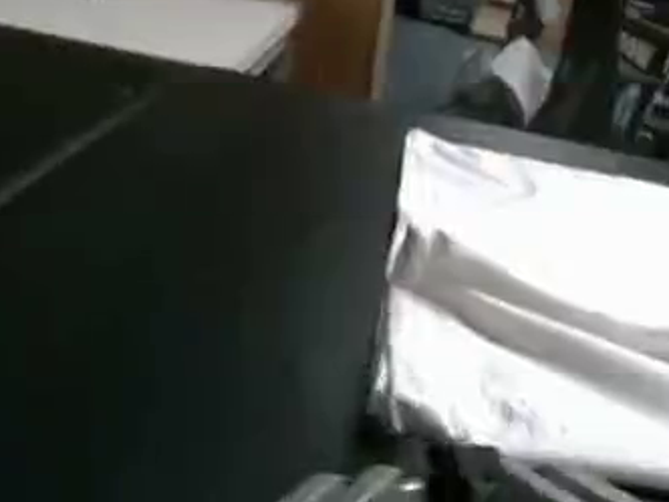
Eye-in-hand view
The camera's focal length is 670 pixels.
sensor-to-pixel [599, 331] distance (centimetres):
29.0
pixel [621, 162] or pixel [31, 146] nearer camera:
pixel [31, 146]
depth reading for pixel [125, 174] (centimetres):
39.9
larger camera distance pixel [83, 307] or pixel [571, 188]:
pixel [571, 188]
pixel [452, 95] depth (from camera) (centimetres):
403.9
